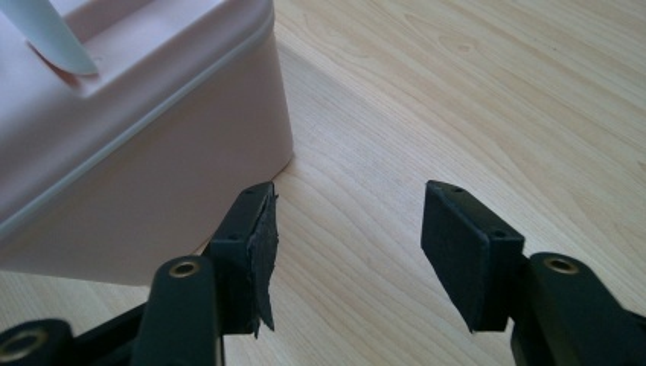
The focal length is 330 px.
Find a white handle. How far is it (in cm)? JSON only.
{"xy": [47, 34], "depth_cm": 9.2}
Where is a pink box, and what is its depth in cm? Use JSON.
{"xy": [130, 145], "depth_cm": 12.0}
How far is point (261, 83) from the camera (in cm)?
15.6
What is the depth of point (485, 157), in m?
0.249
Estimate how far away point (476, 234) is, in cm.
7.5
